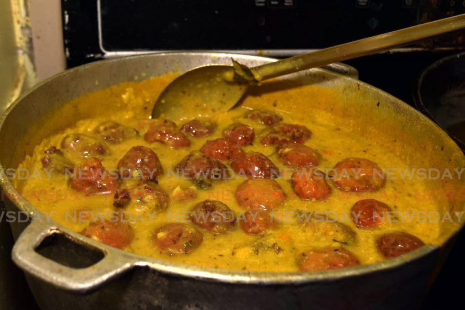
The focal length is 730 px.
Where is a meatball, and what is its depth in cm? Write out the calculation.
Position in the image: (326, 259)
Edges: (297, 260), (356, 258)
Size in pixels = √((356 - 297)² + (260 - 258)²) = 59 px
True size ≈ 4.7 cm
Distance from the camera = focal length × true size / size in pixels = 730 × 4.7 / 59 = 58.2 cm
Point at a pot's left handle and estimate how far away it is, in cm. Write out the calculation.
Position in the image: (61, 270)
Edges: (13, 247), (116, 276)
Size in pixels = √((116 - 13)² + (276 - 247)²) = 107 px
True size ≈ 6.9 cm
Distance from the camera = focal length × true size / size in pixels = 730 × 6.9 / 107 = 47.1 cm
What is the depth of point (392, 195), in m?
0.693
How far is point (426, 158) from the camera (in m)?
0.694
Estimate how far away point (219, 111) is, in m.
0.823
